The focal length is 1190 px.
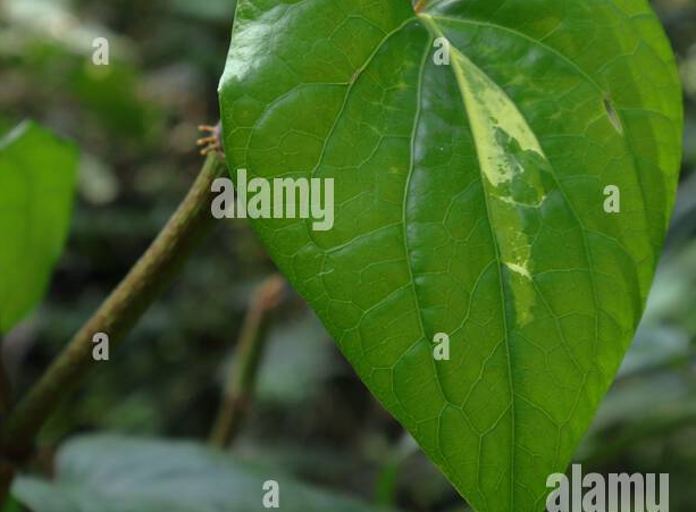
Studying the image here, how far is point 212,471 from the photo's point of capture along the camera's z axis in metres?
0.45

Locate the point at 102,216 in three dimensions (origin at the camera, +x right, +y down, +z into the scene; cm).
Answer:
(-28, -5, 135)

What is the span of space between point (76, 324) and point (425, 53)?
116 centimetres

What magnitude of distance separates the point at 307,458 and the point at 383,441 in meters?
0.13

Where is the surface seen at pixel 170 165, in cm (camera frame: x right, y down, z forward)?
(-21, -11, 139)

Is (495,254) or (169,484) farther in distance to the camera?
(169,484)

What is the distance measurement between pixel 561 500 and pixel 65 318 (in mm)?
754

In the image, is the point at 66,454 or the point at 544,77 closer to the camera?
the point at 544,77

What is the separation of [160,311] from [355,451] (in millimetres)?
292

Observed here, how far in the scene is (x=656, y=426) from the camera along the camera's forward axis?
0.62 m

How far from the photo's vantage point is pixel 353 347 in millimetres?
223

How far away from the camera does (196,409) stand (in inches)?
56.8

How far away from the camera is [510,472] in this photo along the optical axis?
227 millimetres

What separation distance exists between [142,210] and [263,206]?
1.19 metres

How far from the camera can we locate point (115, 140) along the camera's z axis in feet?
4.47

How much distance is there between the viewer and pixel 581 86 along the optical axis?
0.25 meters

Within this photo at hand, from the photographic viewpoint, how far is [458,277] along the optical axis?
9.1 inches

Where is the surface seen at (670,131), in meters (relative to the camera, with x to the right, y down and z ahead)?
(0.07, -0.03, 0.25)

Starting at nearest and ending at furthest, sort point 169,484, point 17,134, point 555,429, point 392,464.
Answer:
point 555,429 < point 17,134 < point 169,484 < point 392,464

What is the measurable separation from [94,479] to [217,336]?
3.29 feet

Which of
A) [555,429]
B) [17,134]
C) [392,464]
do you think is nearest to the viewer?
[555,429]

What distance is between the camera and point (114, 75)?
1221mm
